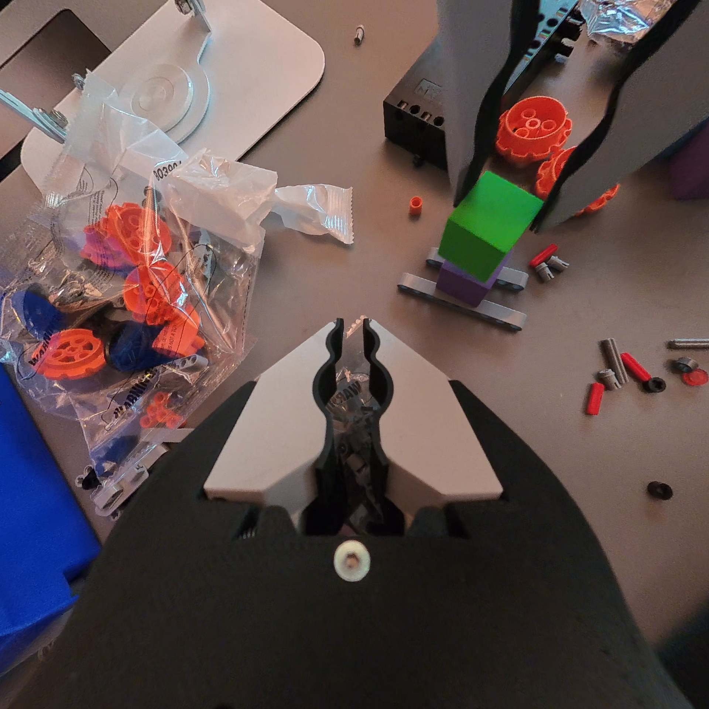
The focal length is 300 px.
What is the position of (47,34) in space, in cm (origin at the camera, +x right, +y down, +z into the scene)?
(-28.1, -29.3, 27.2)

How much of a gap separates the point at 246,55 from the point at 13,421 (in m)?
0.302

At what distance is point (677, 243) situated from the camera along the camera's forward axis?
6.17 inches

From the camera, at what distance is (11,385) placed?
0.206m

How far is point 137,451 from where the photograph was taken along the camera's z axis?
6.61 inches

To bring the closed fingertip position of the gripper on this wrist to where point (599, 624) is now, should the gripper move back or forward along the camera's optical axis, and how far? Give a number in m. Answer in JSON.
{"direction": "back", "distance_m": 0.106}

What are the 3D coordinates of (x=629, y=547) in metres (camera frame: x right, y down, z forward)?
(0.127, 0.089, 0.137)

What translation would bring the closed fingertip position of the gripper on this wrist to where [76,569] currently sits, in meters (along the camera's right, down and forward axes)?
(-0.155, 0.136, 0.014)

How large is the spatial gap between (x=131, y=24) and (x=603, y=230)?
40.4 cm

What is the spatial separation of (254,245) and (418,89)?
130 mm

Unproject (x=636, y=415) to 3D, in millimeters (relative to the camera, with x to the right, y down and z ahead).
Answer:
(139, 30, 146)

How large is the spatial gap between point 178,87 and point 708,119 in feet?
1.044

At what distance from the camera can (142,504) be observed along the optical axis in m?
0.061

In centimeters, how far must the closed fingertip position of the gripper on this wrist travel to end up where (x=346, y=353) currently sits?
2.9

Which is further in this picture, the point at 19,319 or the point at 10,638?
the point at 19,319

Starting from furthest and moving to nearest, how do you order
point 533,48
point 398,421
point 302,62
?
1. point 302,62
2. point 533,48
3. point 398,421

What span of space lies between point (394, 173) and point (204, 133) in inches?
5.70

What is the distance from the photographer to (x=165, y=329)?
0.591 feet

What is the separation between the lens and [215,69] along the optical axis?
0.743 ft

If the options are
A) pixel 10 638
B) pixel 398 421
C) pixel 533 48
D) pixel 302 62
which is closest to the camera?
pixel 398 421

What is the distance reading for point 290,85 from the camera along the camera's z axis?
0.698ft

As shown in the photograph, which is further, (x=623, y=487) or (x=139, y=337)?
(x=139, y=337)

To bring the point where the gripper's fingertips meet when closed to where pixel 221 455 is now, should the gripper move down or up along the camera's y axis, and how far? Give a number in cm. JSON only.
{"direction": "down", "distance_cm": 4.0}

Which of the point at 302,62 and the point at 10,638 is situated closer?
the point at 10,638

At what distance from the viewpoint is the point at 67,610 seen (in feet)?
0.490

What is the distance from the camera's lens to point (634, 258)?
15.9 centimetres

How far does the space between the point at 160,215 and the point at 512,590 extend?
0.220 m
